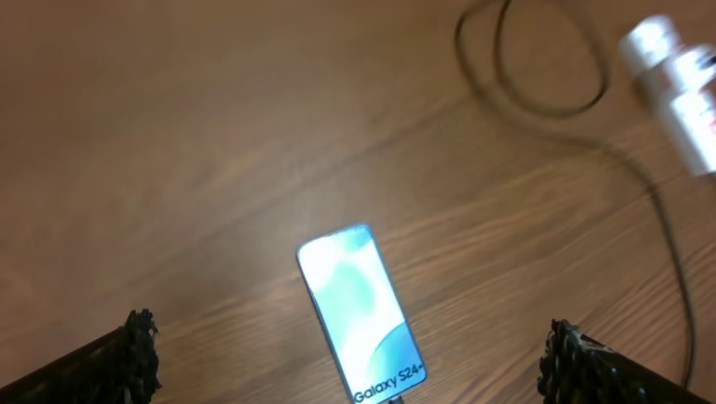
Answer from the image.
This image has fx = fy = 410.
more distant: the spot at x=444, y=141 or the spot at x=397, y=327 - the spot at x=444, y=141
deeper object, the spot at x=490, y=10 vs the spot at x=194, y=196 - the spot at x=490, y=10
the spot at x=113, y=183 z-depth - 14in
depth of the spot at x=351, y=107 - 17in
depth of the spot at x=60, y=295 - 13in
